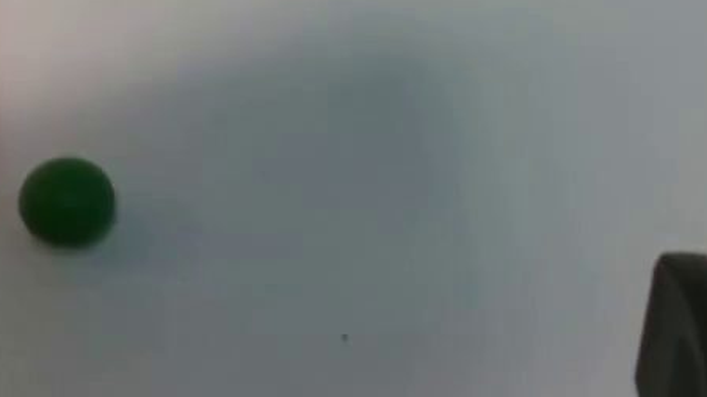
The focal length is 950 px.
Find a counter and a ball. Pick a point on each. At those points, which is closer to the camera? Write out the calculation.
Counter: at (478, 50), depth: about 53.0 cm
Ball: at (65, 200), depth: about 45.0 cm
Compare the depths: 45.0 < 53.0
Closer to the camera: ball
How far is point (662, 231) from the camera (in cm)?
44.4
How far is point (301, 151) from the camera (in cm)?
49.5
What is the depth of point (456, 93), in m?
0.511
